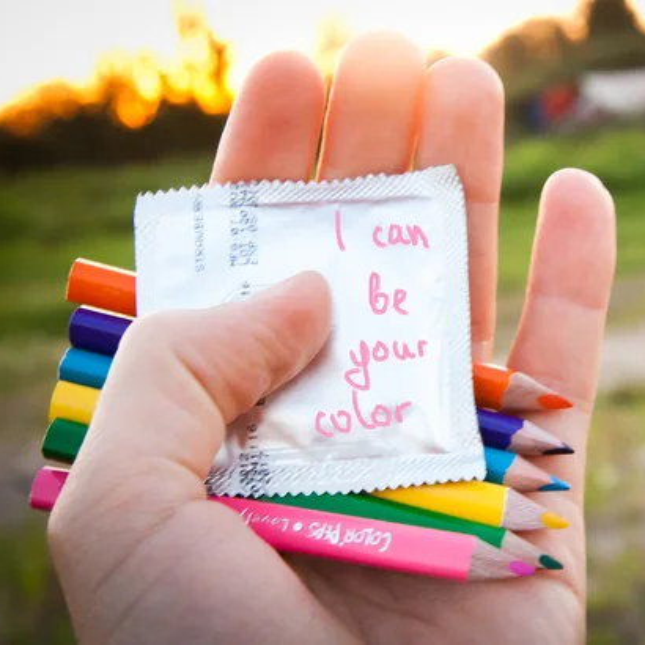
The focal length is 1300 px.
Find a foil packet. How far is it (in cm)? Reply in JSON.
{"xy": [373, 332], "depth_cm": 22.3}
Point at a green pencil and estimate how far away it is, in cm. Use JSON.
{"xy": [339, 504], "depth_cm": 21.3}
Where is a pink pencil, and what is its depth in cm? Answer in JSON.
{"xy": [346, 537], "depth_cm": 20.9}
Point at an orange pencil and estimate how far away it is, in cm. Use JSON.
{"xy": [486, 376], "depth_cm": 22.3}
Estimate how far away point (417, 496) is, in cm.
21.6
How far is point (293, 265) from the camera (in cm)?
22.4
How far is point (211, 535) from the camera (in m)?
0.195
